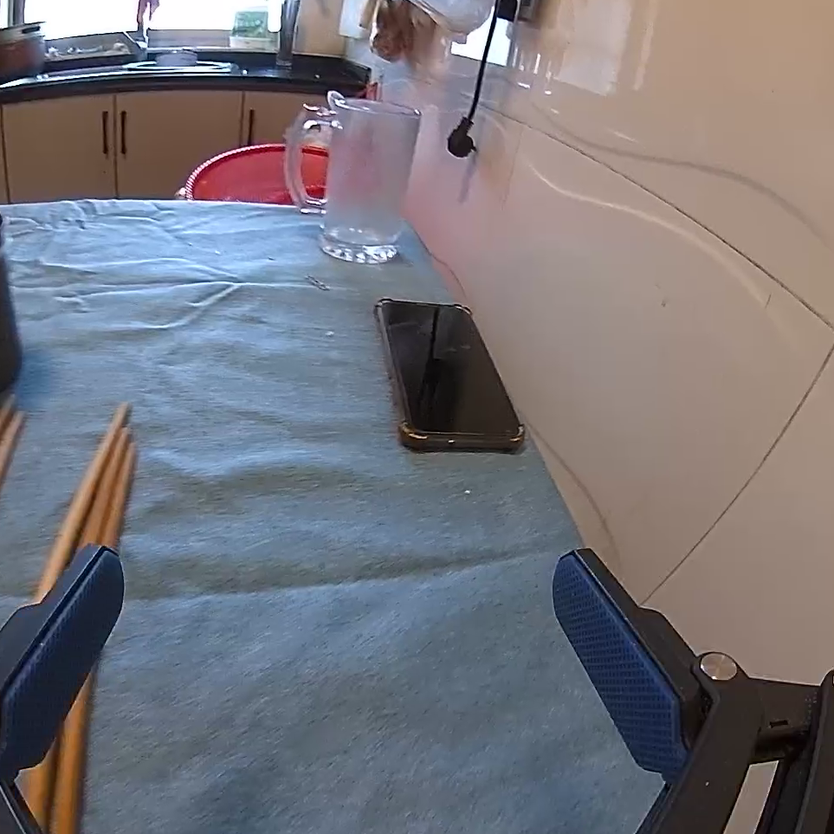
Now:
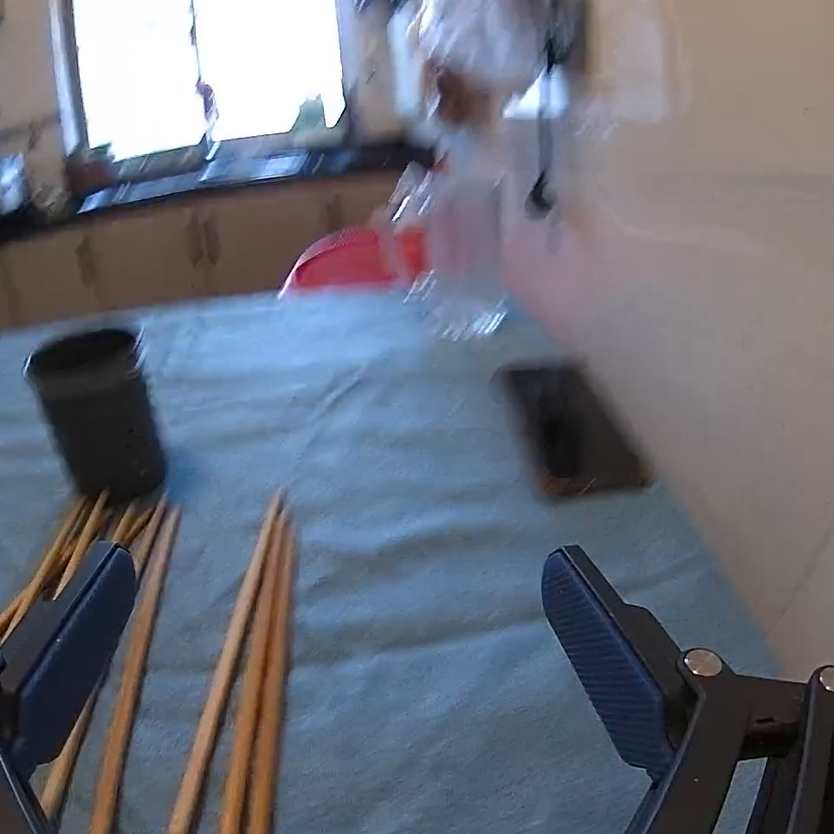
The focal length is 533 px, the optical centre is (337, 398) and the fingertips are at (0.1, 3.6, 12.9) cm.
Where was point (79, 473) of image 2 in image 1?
out of view
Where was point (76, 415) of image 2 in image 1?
out of view
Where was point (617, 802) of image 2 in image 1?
[448, 786]
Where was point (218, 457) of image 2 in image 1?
[71, 361]
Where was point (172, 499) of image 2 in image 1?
[19, 402]
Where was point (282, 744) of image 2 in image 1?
[97, 681]
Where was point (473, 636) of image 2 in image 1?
[306, 585]
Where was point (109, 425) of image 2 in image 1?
out of view
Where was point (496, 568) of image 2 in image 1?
[340, 514]
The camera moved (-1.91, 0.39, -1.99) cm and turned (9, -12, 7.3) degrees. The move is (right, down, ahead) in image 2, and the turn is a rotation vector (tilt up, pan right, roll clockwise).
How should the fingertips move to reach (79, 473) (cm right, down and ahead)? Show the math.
In image 1: out of view, so can't triangulate
Depth by eye ≈ 31.7 cm
Right of the camera ≈ -16.9 cm
Down from the camera ≈ 4.9 cm
Offset = (right, down, depth) − fingertips = (-16.9, 4.9, 31.7) − (0.1, 3.6, 12.9) = (-17.0, 1.3, 18.8) cm
Between the fingers? no
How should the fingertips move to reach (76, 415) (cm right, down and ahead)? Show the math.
In image 1: out of view, so can't triangulate
Depth by eye ≈ 29.4 cm
Right of the camera ≈ -15.7 cm
Down from the camera ≈ 1.0 cm
Offset = (right, down, depth) − fingertips = (-15.7, 1.0, 29.4) − (0.1, 3.6, 12.9) = (-15.8, -2.6, 16.5) cm
Between the fingers? no
